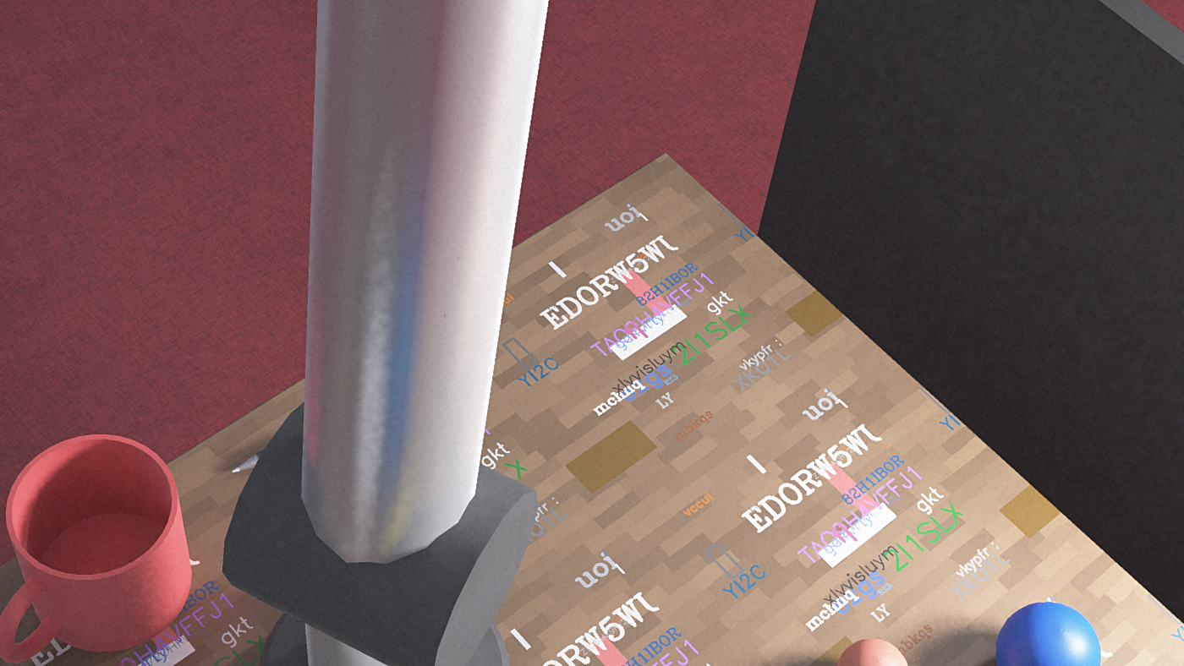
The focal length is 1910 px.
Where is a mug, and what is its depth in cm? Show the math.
Position in the image: (92, 532)
Edges: (74, 438), (100, 651)
Size in the image = √((100 − 74)² + (651 − 438)²) = 215 px
Actual size ≈ 11.6 cm
Distance from the camera = focal length × actual size ÷ size in the image = 1910 × 11.6 ÷ 215 = 103.1 cm
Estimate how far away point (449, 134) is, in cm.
64.2
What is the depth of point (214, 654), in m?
1.038
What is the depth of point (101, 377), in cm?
190.9
